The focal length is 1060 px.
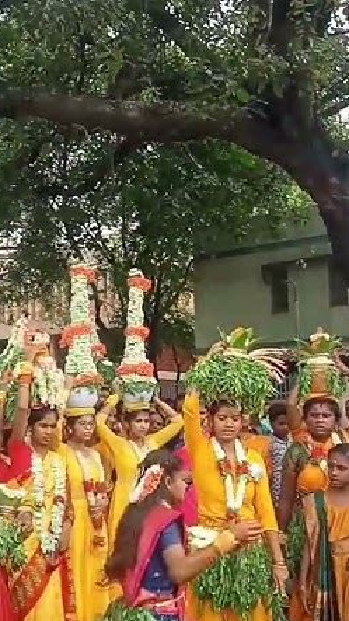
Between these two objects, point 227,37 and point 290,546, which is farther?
point 227,37

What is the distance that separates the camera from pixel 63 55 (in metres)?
8.91

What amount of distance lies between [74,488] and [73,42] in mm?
3989

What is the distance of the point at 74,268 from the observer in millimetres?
6360

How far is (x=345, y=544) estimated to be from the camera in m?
5.43

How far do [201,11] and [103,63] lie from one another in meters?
0.97

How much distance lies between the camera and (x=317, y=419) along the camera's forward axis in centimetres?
582

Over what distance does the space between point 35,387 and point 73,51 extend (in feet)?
13.4

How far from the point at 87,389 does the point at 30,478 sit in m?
0.85

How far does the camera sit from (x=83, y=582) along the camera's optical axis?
6.53 m

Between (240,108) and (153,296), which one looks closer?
(240,108)

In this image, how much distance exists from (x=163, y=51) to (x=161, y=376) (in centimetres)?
1270

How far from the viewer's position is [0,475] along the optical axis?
5.64 m

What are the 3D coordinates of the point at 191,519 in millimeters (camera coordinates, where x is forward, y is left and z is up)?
(5359, -86, -1067)

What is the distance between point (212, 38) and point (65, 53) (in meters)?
1.29

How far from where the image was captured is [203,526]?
16.8 ft

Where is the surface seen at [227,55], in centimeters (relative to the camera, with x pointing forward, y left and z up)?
(826, -41, 196)

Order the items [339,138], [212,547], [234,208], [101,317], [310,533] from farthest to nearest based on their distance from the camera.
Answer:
[101,317] → [234,208] → [339,138] → [310,533] → [212,547]

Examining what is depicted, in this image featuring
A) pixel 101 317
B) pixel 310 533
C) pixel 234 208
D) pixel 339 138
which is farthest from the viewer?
pixel 101 317

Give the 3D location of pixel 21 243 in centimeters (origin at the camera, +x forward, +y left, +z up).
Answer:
(1376, 198, 87)

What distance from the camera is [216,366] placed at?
17.1ft

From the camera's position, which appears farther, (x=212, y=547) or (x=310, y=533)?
(x=310, y=533)

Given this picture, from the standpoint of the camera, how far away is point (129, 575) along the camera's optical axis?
3.50 metres
